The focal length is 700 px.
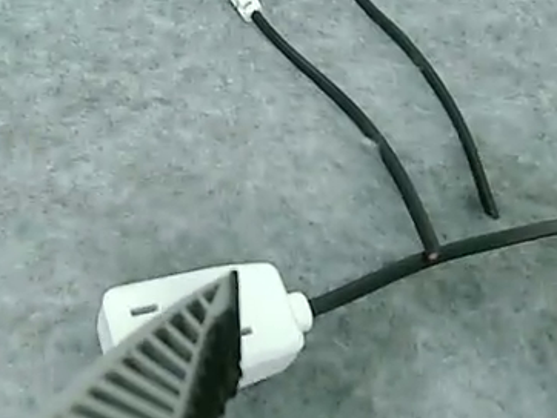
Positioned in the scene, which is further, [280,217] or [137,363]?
[280,217]

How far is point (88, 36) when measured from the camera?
178mm

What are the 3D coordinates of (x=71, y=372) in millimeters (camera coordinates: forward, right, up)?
(153, -44, -35)

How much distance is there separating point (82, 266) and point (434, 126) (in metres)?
0.103

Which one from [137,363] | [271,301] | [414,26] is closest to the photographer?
[137,363]

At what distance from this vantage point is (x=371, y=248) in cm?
18.1

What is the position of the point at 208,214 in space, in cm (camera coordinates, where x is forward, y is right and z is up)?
(17.2, -1.7, -0.1)

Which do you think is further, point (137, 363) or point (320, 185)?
point (320, 185)

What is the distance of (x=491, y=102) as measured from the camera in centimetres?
20.5

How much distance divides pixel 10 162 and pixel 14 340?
1.61 inches

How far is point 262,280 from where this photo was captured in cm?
14.9

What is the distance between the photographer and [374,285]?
0.168 m

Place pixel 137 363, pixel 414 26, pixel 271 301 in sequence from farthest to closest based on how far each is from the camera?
pixel 414 26 → pixel 271 301 → pixel 137 363

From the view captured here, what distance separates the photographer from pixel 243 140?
0.591ft

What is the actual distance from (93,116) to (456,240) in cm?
10.0

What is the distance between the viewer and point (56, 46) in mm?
175

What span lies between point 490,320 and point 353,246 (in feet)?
0.138

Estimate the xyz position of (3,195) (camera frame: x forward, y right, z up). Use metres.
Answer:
(0.161, -0.062, 0.003)

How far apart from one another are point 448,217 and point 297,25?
0.068 metres

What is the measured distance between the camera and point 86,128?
17.1 centimetres

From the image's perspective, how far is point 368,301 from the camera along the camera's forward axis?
0.178 metres

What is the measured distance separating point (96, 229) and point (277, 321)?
5.0 centimetres
